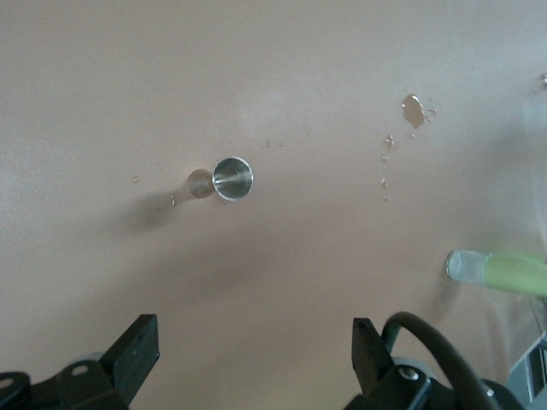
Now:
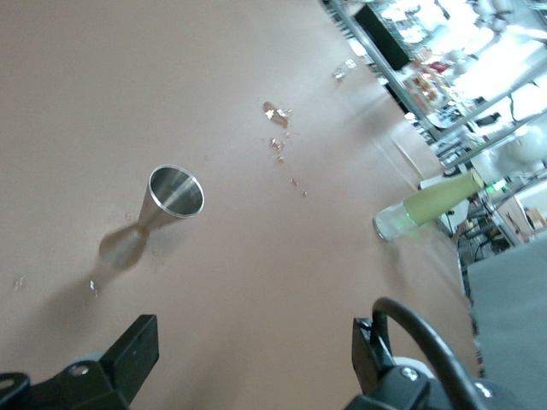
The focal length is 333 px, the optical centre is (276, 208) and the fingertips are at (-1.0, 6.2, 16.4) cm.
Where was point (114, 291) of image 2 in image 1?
[184, 208]
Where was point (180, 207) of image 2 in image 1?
[233, 188]
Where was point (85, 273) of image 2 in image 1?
[173, 188]
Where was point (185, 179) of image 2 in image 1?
[245, 171]
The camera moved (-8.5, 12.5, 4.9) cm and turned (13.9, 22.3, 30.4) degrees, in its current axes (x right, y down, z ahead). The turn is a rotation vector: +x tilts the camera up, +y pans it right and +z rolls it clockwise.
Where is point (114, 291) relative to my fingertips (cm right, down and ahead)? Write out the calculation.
Same point in image 1: (184, 208)
Lens distortion: small
Corrected for the turn = (184, 208) rotated by (-13.9, -22.3, -30.4) degrees = (57, 397)
Shift in y = 397 - 291 = 106 px
Pixels from centre = 397 - 208 = 189 px
Depth = (focal length * move down - pixels from centre * move ahead) / shift = (333 * 12.5 - 189 * 4.9) / 106 = (4162.5 - 926.1) / 106 = 3236.4 / 106 = 30.5 cm
Right of the camera = (x - centre x) * depth / focal length = (114 - 276) * 30.5 / 333 = -14.8 cm
Down from the camera = (y - centre y) * depth / focal length = (291 - 208) * 30.5 / 333 = 7.6 cm
From the fingertips = (right, down, depth) - fingertips = (-14.8, 7.6, 30.5) - (-1.0, 6.2, 16.4) = (-13.8, 1.4, 14.1) cm
Between the fingers? no
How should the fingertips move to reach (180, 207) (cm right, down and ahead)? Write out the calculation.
Same point in image 1: (233, 188)
Lens distortion: small
Corrected for the turn = (233, 188) rotated by (-13.9, -22.3, -30.4) degrees = (108, 337)
Shift in y = 337 - 207 = 130 px
Pixels from centre = 337 - 208 = 129 px
Depth = (focal length * move down - pixels from centre * move ahead) / shift = (333 * 12.5 - 129 * 4.9) / 130 = (4162.5 - 632.1) / 130 = 3530.4 / 130 = 27.2 cm
Right of the camera = (x - centre x) * depth / focal length = (180 - 276) * 27.2 / 333 = -7.8 cm
Down from the camera = (y - centre y) * depth / focal length = (207 - 208) * 27.2 / 333 = -0.1 cm
From the fingertips = (right, down, depth) - fingertips = (-7.8, -0.1, 27.2) - (-1.0, 6.2, 16.4) = (-6.8, -6.3, 10.8) cm
Between the fingers? no
